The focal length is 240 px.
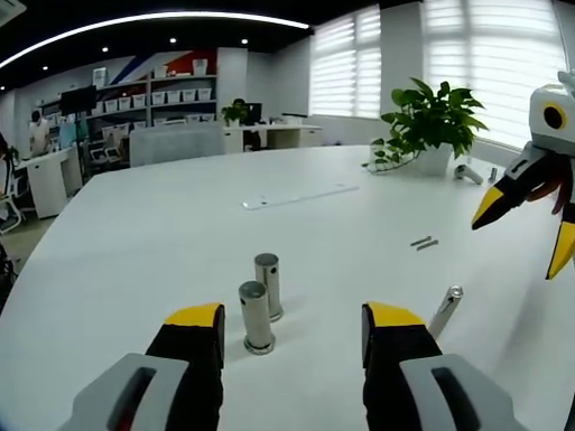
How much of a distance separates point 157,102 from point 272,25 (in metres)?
2.986

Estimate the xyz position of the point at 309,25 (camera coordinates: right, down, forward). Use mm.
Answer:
(397, -3417, 3244)

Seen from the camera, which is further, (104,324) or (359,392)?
(104,324)

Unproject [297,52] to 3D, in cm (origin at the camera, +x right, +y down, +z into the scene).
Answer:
(20.2, -337.7, 406.5)

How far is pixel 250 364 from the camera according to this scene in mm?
160

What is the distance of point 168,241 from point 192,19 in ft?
17.585

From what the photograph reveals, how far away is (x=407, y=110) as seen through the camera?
0.754m

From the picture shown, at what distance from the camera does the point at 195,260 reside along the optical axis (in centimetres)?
28.7

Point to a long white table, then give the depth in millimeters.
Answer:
(363, 222), 397 millimeters

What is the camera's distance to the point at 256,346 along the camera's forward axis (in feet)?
0.563

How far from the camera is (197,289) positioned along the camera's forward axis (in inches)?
9.36

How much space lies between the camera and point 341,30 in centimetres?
295.1

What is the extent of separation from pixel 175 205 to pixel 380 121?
3.001 metres

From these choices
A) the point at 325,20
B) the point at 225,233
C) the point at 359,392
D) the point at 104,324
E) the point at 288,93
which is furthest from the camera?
the point at 288,93

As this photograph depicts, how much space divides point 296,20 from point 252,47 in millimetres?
1929

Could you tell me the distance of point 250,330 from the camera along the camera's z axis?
0.164 m

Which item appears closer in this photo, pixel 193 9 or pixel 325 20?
pixel 193 9

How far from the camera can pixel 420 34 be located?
1.822 metres
